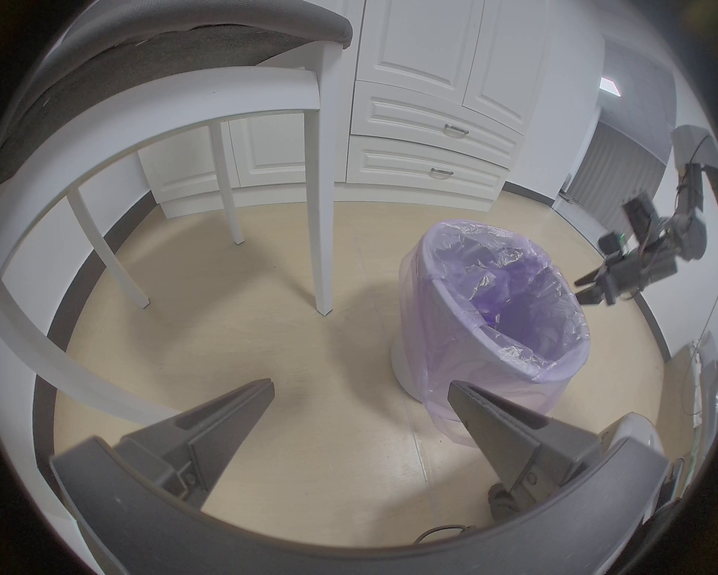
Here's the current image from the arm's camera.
Operator: is the spot at pixel x=463, y=388 nearer to camera compared to the spot at pixel x=497, y=325
Return a boolean.
Robot: True
Operator: how far past the spot at pixel x=292, y=399 is the spot at pixel x=278, y=262, depth-wise
Robot: Roughly 205 millimeters farther from the camera.
Operator: Depth estimate for the spot at pixel x=342, y=350, please.
Robot: It's about 356 millimeters away.
